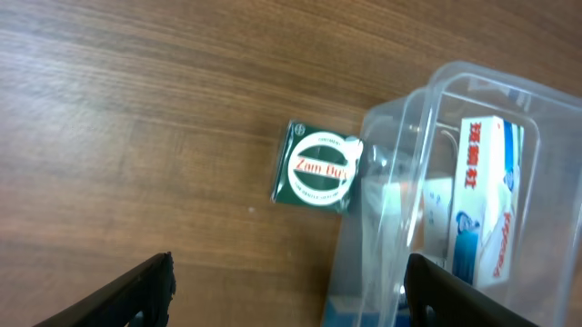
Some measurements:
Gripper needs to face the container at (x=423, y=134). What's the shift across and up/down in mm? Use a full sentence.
Along its own axes, the gripper should go toward the container by 76 mm to the right and 13 mm up.

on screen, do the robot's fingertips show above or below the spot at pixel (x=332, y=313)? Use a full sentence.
In the picture, the robot's fingertips are above the spot at pixel (x=332, y=313).

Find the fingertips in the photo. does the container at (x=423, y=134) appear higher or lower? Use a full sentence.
In the photo, the container at (x=423, y=134) appears higher than the fingertips.

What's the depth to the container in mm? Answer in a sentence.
The distance between the camera and the container comes out to 169 mm.

